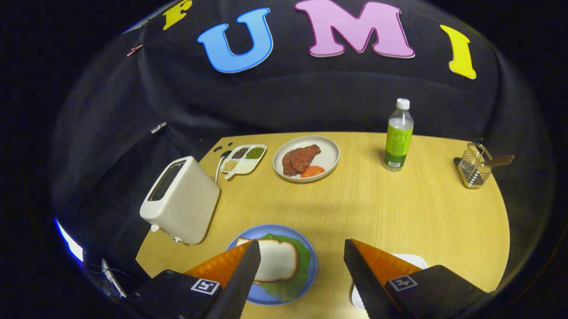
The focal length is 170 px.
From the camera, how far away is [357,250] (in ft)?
0.347

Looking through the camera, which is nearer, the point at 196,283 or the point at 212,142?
the point at 196,283

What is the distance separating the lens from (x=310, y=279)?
21.8 centimetres

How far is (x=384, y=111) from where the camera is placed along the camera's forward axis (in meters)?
0.517

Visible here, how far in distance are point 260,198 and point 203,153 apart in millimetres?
687

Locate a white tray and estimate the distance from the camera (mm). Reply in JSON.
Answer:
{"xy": [412, 258], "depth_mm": 190}

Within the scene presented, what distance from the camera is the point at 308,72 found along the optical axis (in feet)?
1.690

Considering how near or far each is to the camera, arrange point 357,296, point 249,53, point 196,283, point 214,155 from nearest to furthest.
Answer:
point 196,283
point 357,296
point 249,53
point 214,155

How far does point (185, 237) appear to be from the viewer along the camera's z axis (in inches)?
12.50

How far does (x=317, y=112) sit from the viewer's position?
2.024ft

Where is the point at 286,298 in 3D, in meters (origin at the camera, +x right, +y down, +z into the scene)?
(-0.005, 0.262, 0.197)

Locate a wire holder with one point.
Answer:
[471,169]

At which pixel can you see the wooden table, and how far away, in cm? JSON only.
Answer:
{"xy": [414, 217], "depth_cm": 26.6}

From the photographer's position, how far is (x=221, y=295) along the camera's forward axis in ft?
0.189

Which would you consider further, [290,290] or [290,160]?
[290,160]

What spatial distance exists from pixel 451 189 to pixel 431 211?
114mm

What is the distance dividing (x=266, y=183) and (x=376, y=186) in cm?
29.5

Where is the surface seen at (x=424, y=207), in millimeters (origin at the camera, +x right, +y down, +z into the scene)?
(309, 113, 276)

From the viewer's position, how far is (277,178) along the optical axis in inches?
19.23

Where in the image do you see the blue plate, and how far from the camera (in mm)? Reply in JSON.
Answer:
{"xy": [255, 293], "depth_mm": 216}

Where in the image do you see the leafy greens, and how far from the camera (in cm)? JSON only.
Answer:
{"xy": [302, 259], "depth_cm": 25.9}

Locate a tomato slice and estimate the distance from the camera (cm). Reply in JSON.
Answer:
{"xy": [313, 171], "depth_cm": 45.8}

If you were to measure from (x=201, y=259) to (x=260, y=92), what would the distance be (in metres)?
0.654
